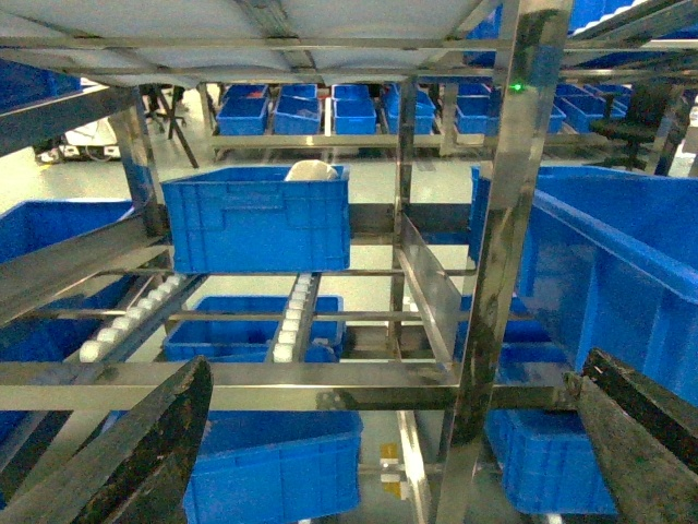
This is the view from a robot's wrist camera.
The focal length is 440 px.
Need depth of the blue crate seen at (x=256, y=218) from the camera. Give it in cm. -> 75.1 centimeters
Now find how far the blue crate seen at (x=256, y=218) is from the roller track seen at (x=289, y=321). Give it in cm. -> 22.2 centimeters
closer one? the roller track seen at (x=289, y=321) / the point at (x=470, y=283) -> the point at (x=470, y=283)
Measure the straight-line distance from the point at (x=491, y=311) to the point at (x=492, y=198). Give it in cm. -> 11.5 centimeters
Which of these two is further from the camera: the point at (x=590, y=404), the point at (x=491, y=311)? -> the point at (x=491, y=311)
